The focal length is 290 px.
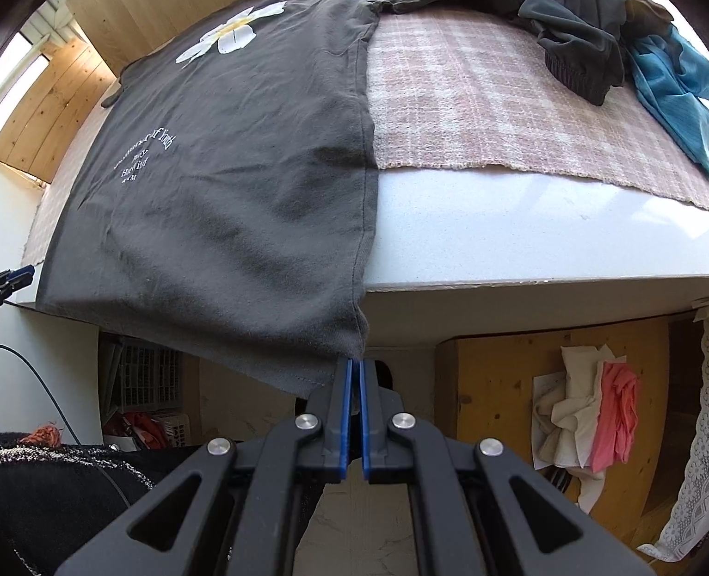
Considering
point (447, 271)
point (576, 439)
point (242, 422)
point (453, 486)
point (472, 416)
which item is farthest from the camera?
point (242, 422)

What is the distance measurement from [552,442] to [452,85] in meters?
0.603

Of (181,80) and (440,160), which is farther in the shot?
(181,80)

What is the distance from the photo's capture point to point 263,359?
0.454 feet

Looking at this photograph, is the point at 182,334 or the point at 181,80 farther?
the point at 181,80

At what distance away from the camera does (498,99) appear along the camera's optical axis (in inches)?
6.30

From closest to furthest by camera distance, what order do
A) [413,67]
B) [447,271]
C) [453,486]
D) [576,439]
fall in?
[453,486] < [447,271] < [413,67] < [576,439]

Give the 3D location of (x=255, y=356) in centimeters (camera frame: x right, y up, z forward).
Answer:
(-5.1, -3.5, 13.9)

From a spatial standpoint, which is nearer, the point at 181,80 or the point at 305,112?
the point at 305,112

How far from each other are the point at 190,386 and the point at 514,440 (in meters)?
1.147

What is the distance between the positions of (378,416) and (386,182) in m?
0.128

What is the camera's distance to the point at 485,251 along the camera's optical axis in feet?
0.455

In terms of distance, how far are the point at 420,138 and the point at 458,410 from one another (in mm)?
516

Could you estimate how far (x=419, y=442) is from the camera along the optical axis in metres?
0.066

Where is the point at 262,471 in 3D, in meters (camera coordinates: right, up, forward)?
(-0.022, -0.043, 0.054)

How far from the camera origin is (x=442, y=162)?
0.155 meters

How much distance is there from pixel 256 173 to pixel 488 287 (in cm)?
15.6

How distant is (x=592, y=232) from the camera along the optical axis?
12.8 centimetres

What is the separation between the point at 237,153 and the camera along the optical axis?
17.7 cm

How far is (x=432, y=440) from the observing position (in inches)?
2.61

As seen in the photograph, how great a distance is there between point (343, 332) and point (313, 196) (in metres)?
0.080

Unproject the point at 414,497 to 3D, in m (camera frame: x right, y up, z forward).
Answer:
(0.014, -0.049, 0.053)

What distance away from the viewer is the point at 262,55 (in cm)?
21.4
